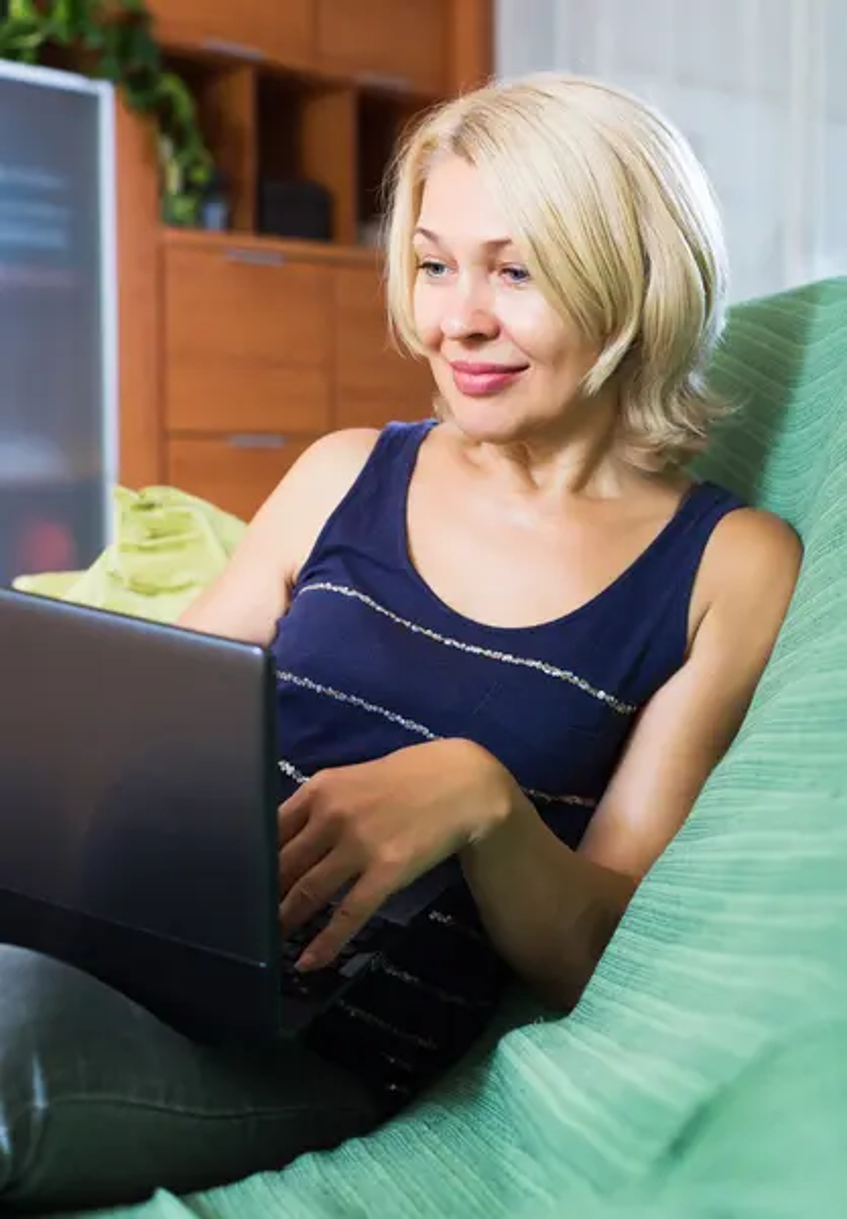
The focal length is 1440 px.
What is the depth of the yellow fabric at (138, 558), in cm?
152.1
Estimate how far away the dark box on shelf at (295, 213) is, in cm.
363.1
